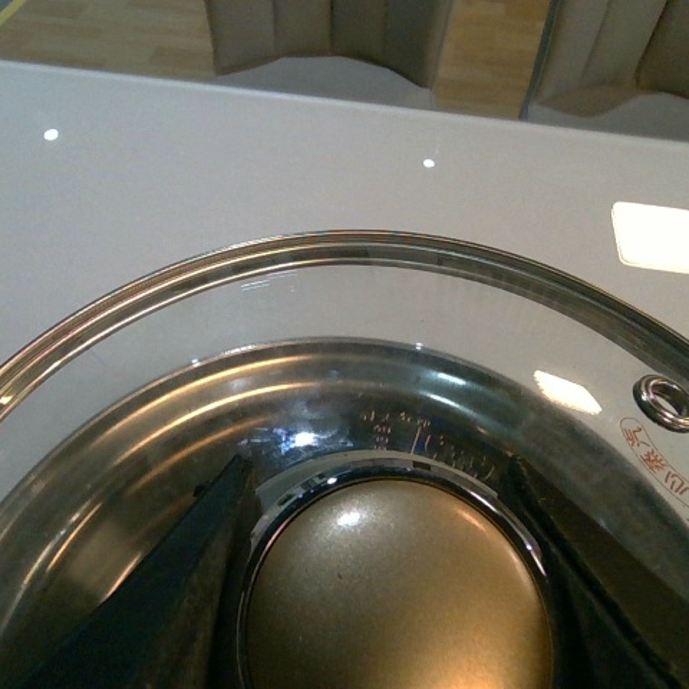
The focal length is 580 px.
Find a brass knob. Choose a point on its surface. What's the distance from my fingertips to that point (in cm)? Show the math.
Where the fingertips would meet: pixel (373, 473), depth ≈ 10.2 cm
Brass knob: pixel (398, 589), depth ≈ 7.8 cm
Ahead = object depth - fingertip depth = 7.8 - 10.2 = -2.4 cm
Right of the fingertips ≈ 0.1 cm
Down from the fingertips ≈ 1.1 cm
Straight-line distance = √(ahead² + right² + down²) = √((-2.4)² + 0.1² + 1.1²) = 2.6 cm
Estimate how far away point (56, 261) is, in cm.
43.5
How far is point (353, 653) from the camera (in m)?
0.074
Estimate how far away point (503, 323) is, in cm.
18.0
